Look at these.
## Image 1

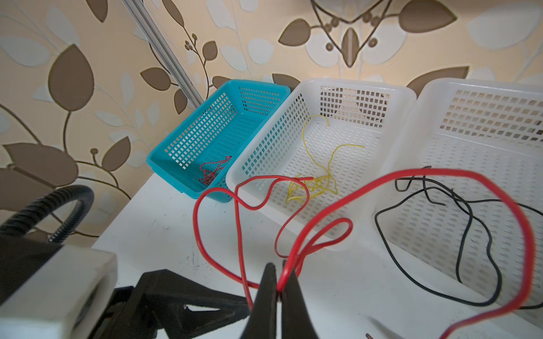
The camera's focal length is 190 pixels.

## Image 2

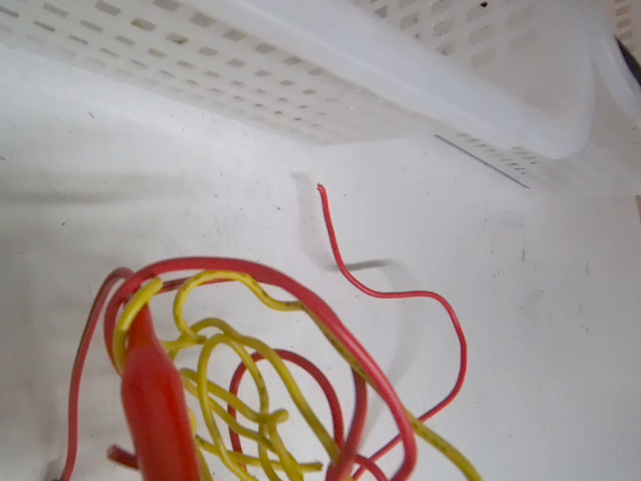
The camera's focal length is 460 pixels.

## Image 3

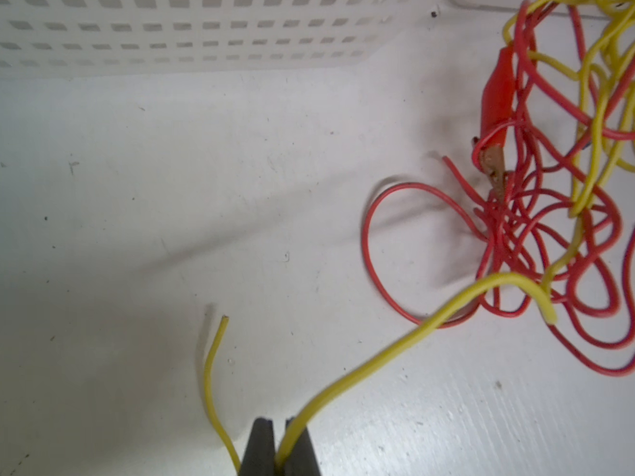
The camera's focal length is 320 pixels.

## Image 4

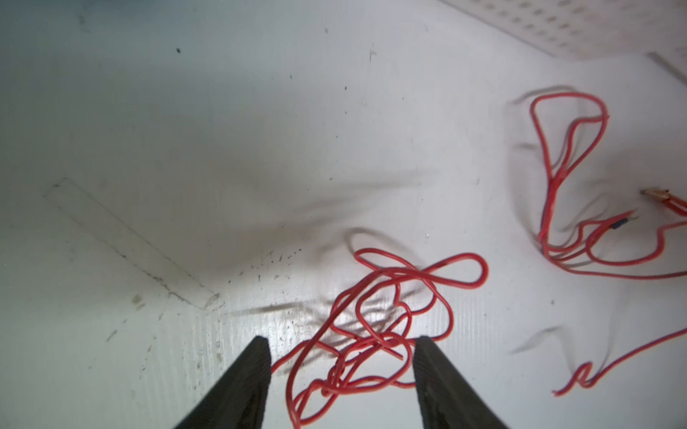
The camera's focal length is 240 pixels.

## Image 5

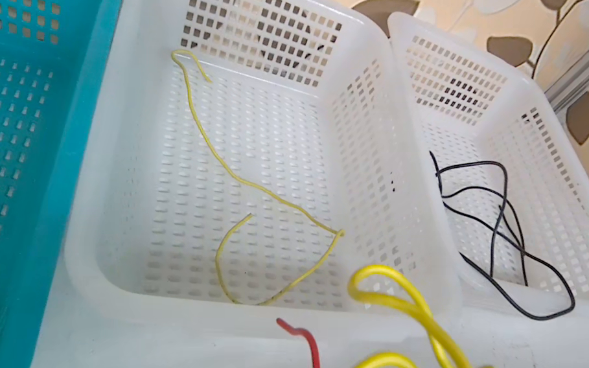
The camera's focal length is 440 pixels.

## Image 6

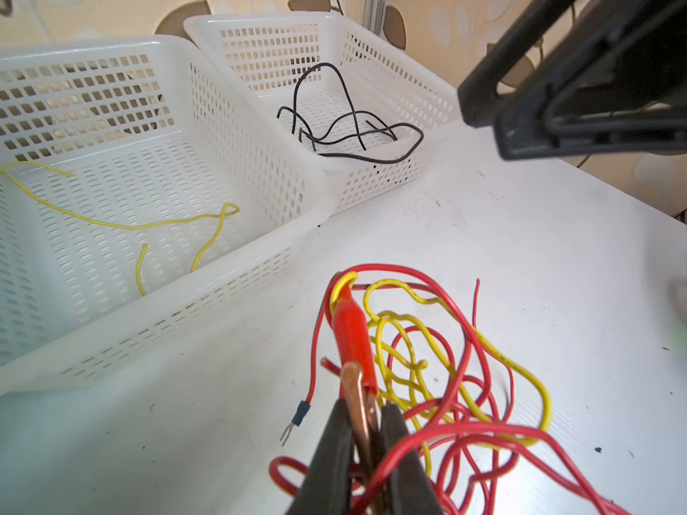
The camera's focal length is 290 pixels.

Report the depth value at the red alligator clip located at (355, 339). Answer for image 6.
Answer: 9.2cm
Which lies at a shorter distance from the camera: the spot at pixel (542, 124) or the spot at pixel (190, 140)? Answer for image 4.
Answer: the spot at pixel (190, 140)
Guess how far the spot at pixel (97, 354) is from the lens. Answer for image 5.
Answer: 30.1cm
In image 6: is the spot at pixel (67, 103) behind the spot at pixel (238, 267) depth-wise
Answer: yep
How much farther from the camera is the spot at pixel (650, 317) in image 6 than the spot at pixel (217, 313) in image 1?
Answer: 16.0cm
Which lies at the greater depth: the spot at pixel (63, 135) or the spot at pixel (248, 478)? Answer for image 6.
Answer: the spot at pixel (63, 135)
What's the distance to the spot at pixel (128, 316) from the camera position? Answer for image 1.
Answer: 12.4cm
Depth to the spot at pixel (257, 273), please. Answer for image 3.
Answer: 15.3cm
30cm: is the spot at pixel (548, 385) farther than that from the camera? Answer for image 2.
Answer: yep
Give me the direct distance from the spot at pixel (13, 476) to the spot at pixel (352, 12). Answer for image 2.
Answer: 15.5cm
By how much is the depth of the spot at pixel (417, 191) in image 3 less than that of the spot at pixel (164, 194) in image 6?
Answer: 16.9cm
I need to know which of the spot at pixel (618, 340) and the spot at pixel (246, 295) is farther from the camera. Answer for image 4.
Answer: the spot at pixel (618, 340)
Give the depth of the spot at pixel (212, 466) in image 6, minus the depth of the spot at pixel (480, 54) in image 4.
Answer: 5.7cm
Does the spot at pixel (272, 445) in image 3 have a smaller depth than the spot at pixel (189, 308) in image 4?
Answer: yep
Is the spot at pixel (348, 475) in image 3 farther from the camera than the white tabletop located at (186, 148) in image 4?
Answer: yep
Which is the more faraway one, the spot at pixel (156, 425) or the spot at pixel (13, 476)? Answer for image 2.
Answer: the spot at pixel (13, 476)
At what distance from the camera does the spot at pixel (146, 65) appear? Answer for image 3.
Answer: 14.1cm
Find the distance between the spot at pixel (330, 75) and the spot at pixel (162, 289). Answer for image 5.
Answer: 30.4cm
